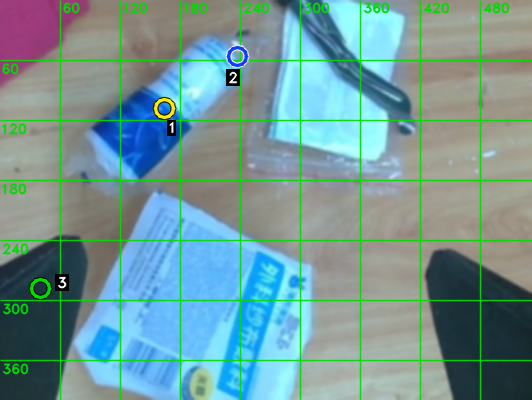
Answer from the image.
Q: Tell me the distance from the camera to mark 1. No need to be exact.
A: Along the camera's viewing axis, mark 1 is 28 centimetres out.
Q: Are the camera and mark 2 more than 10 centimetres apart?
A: Yes.
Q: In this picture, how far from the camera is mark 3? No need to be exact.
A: The distance from the camera to mark 3 comes out to 12 centimetres.
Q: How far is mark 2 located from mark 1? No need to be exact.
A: Between mark 2 and mark 1, the distance is 6 centimetres.
